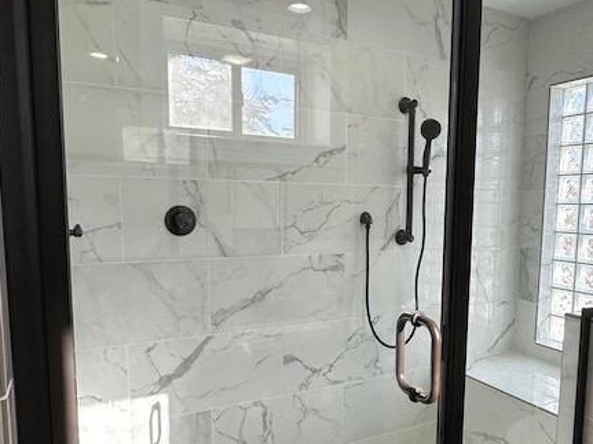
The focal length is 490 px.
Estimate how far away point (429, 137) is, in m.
2.130
